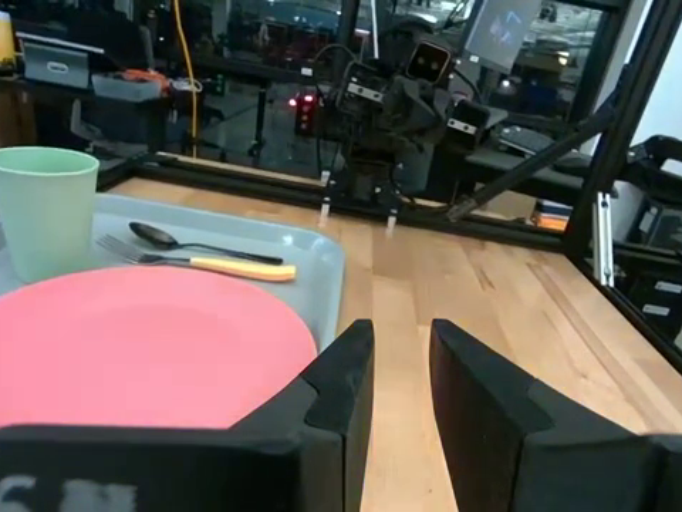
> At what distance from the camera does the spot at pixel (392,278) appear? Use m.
I'd say 0.564 metres.
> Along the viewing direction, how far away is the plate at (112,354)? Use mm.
343 millimetres from the camera.
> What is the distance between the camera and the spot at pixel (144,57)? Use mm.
The depth is 2302 millimetres.
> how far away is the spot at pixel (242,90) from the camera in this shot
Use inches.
131.3 inches from the camera.
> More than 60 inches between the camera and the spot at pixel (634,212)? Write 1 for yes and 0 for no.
1
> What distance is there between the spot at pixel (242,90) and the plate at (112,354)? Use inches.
Around 129.5 inches.
